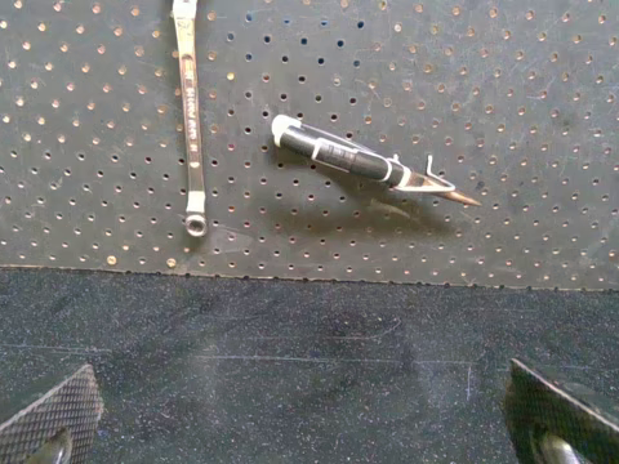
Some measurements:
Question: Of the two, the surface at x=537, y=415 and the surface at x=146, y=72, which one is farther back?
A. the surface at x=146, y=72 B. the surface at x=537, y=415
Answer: A.

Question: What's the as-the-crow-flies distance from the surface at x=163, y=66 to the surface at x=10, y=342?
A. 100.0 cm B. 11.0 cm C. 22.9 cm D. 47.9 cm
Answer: C.

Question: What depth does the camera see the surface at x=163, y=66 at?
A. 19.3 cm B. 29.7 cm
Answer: B.

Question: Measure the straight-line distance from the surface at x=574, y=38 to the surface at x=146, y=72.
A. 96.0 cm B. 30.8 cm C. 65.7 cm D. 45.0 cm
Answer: B.

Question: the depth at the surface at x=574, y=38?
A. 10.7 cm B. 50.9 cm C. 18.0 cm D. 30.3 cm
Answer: D.

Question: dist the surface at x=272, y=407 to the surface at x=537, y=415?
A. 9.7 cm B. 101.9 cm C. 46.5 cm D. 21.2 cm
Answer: D.

